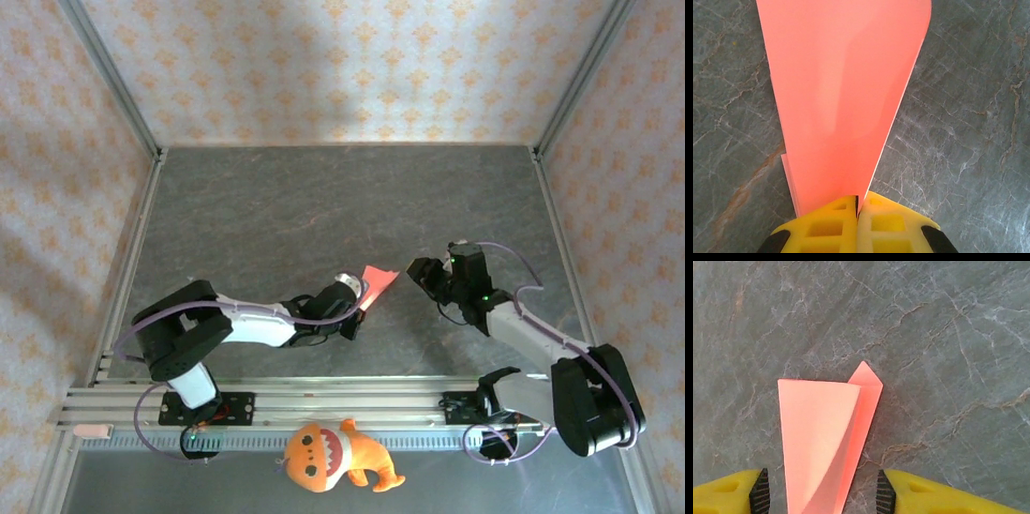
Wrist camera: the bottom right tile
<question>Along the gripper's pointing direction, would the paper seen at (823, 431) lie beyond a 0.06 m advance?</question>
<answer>yes</answer>
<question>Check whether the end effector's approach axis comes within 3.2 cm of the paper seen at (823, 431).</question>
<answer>no</answer>
